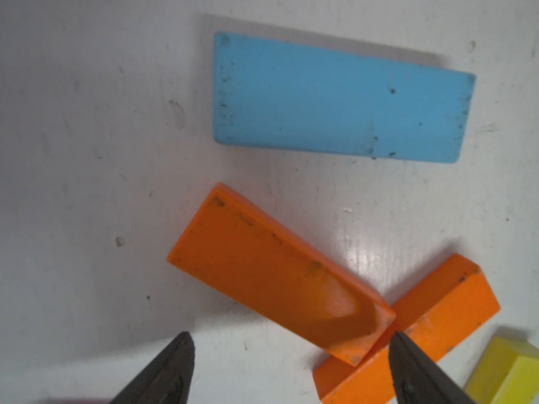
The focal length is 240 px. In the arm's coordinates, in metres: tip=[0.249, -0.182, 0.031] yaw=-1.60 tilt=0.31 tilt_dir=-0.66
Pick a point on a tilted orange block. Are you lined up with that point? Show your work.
Tilted orange block: pixel (273, 270)
Spot straight below the gripper: (280, 336)
Offset right in the image ≈ -0.003 m
Offset up in the image ≈ 0.027 m
Image right, in the arm's axes = (cos(yaw), sin(yaw)) = (cos(-1.60), sin(-1.60)) = (-0.029, -1.000)
Image up, in the arm's axes = (-sin(yaw), cos(yaw)) = (1.000, -0.029)
Move = offset right * image right + offset up * image up = -0.003 * (-0.029, -1.000) + 0.027 * (1.000, -0.029) = (0.027, 0.002) m
New position = tip + move = (0.249, -0.182) + (0.027, 0.002) = (0.276, -0.180) m
Length of the move = sqrt(0.027^2 + 0.002^2) = 0.027 m
Lined up (within 0.02 m)? 0.027 >= 0.02, so no
